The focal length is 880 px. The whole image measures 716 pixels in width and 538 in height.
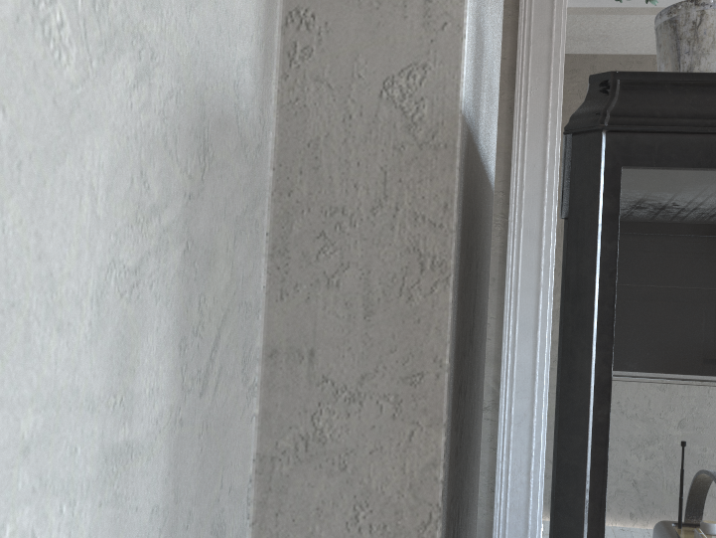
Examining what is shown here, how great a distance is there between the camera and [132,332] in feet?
2.13

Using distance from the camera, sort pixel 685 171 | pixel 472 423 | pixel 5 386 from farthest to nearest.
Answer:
pixel 472 423
pixel 685 171
pixel 5 386

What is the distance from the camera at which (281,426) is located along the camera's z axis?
35.5 inches

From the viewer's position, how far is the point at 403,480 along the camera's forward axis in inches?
34.2

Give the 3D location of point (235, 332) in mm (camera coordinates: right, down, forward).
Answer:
(-116, 61, 850)

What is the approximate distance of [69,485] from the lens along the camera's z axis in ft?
1.87

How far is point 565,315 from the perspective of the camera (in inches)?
31.3

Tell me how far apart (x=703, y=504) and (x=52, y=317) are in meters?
0.56

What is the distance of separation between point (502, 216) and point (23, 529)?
3507 mm

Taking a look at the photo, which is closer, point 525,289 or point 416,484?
point 416,484

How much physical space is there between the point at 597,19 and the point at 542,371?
2791 millimetres

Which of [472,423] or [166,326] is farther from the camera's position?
[472,423]

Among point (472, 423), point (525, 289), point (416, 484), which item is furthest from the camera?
point (525, 289)

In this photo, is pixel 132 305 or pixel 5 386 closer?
pixel 5 386

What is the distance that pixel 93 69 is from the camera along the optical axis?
1.93 ft

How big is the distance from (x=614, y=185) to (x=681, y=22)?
0.32 metres

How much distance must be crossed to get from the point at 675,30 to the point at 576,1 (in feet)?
10.3

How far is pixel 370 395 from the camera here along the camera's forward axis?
88cm

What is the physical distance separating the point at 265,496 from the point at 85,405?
35 centimetres

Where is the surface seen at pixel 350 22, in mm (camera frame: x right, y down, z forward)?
(-7, -253, 923)

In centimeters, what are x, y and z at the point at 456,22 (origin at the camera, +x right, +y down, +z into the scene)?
(10, -25, 90)

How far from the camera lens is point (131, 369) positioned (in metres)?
0.65

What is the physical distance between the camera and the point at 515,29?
3968mm
